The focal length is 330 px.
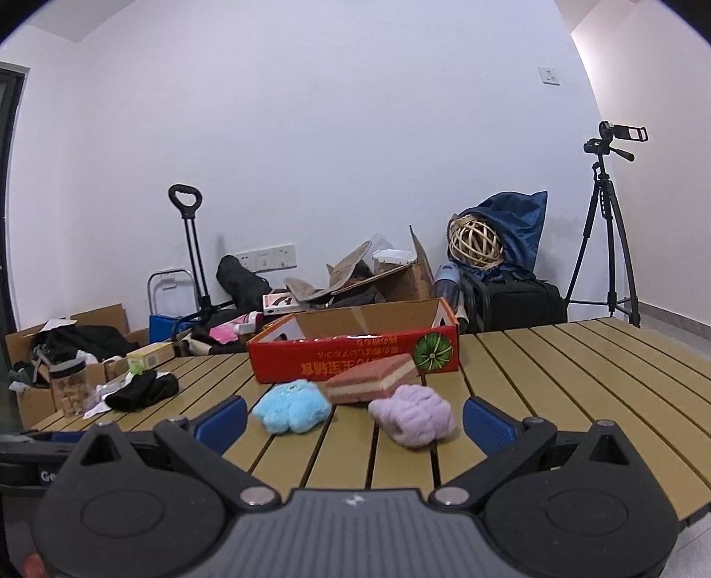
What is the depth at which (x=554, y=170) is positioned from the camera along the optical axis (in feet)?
3.48

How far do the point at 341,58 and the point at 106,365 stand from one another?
143.9cm

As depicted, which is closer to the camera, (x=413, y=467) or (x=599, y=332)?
(x=413, y=467)

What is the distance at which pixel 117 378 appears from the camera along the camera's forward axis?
641mm

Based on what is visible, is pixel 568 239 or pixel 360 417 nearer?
pixel 360 417

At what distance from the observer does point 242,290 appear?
1.18 m

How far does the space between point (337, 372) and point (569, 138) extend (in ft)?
4.42

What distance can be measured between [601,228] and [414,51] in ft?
3.54

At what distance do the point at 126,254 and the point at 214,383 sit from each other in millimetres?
1272

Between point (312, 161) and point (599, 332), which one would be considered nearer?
point (599, 332)

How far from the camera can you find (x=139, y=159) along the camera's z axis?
123.8cm

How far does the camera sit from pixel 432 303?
2.247 ft

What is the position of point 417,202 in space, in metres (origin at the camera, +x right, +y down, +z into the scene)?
(0.224, -0.442, 1.169)

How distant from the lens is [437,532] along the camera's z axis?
0.150 ft

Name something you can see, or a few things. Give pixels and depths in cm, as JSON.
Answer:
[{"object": "purple fluff", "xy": [416, 420], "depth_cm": 29.3}]

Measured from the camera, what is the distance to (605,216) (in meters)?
0.84

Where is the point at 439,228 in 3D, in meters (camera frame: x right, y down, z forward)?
(0.307, -0.346, 1.181)

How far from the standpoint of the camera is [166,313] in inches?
54.94
